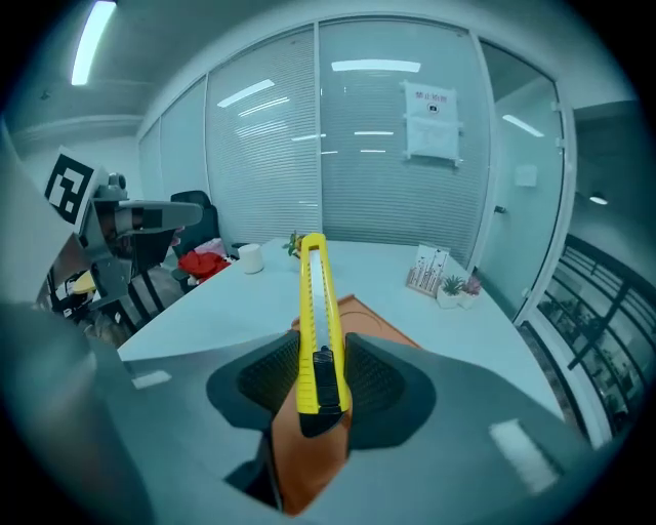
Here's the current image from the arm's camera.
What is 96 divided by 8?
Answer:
96 divided by 8 is 12.
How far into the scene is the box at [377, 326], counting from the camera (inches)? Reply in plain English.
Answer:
In camera coordinates, the box at [377, 326] has a depth of 9.5 inches.
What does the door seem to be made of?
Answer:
The door seems to be made mostly of glass.
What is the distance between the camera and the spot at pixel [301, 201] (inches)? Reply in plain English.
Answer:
From the look of it, the spot at pixel [301, 201] is 40.0 inches from the camera.
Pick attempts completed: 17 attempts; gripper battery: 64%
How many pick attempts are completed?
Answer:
17 pick attempts are completed.
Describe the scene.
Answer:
A gripper holds a yellow utility knife upright over a white table in an office-like room. A brown tray, a white cup and some small potted plants are on the table. Behind it are glass partitions with blinds and a glass door.
